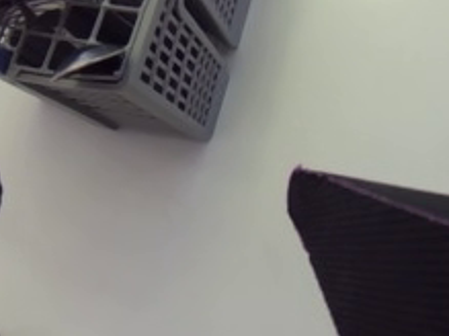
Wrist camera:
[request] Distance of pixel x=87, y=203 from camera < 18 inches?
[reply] Yes
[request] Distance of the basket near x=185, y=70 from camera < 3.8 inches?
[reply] No
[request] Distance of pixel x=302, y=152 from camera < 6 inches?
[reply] No
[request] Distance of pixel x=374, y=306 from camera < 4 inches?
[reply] Yes
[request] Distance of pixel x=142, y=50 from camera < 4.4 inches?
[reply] No
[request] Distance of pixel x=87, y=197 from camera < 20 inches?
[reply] Yes
